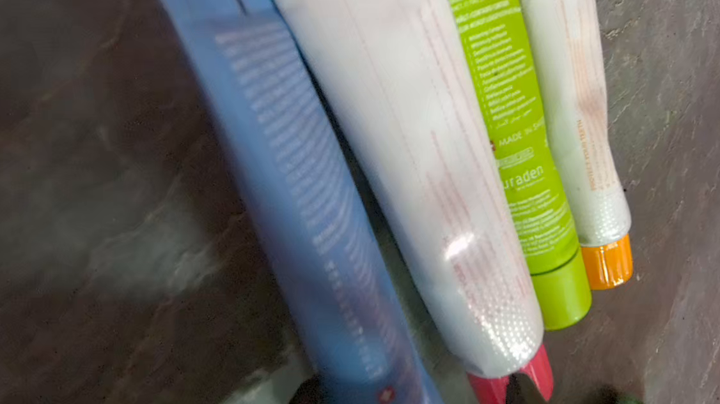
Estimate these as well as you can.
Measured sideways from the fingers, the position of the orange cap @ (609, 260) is 7.7 cm right.
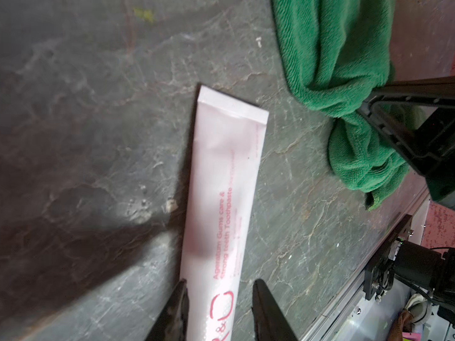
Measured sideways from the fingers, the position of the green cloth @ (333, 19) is 7.5 cm right.
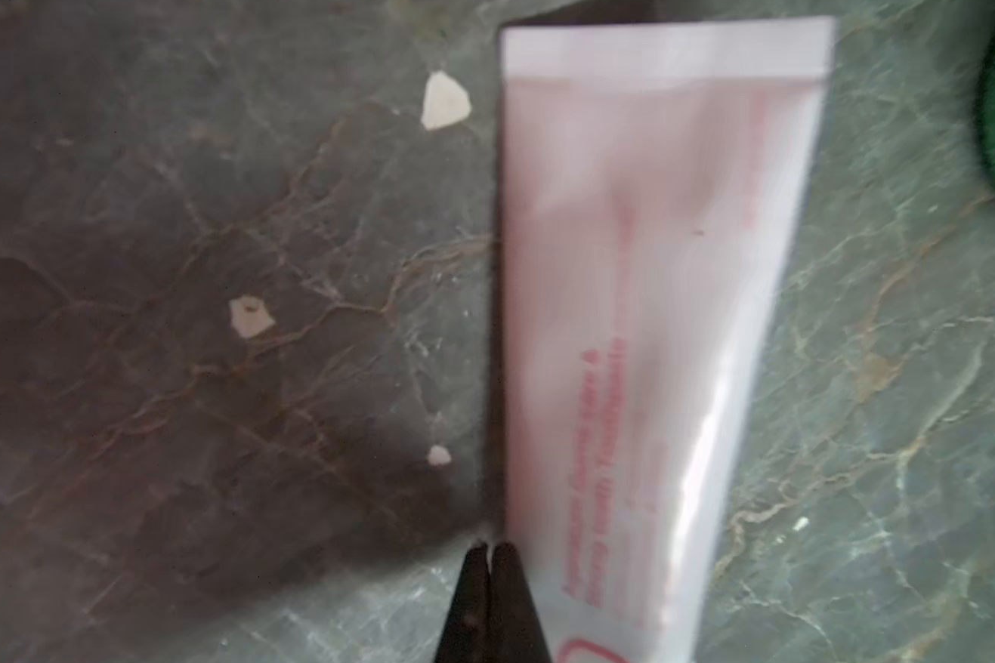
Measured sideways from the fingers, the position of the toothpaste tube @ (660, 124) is 2.7 cm right.
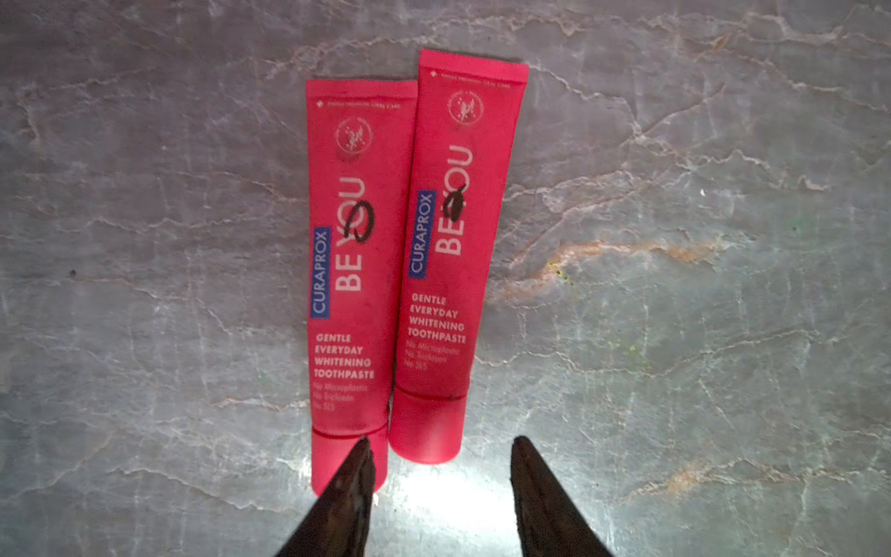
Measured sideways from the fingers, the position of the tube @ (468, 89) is 1.1 cm right.
